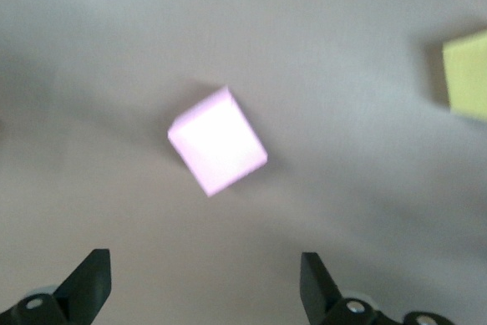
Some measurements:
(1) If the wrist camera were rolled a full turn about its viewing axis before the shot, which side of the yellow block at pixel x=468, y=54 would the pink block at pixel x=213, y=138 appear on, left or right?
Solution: Left
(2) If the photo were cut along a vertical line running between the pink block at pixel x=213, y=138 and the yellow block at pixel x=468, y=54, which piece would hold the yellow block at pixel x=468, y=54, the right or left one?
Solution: Right
